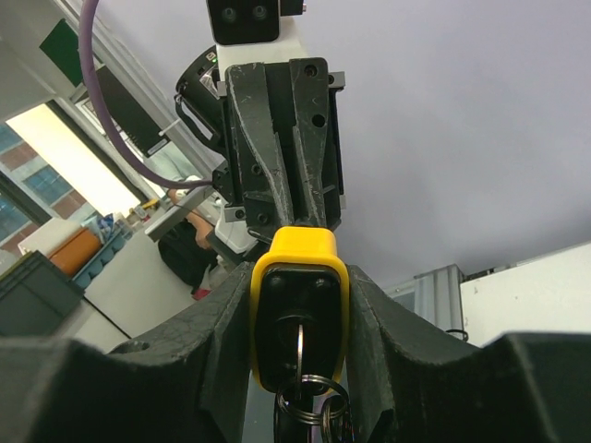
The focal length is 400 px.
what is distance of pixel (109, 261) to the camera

Pixel (109, 261) sits about 2563 mm away.

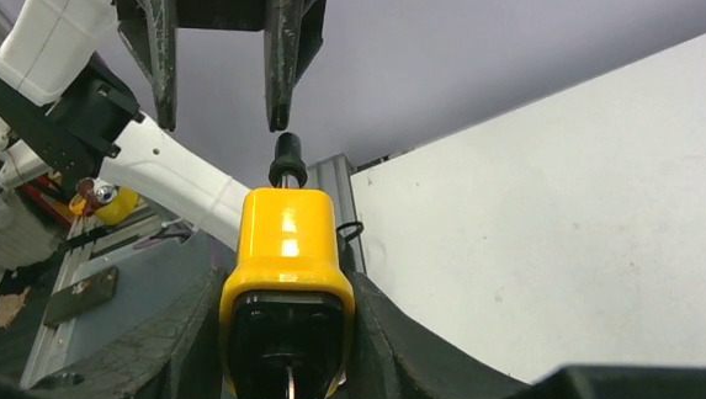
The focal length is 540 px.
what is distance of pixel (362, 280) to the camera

Pixel (362, 280) sits about 133 mm away.

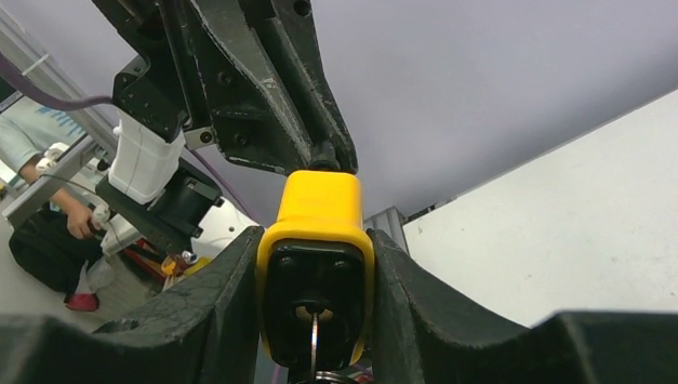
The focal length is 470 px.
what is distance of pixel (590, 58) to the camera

Pixel (590, 58) sits about 710 mm away.

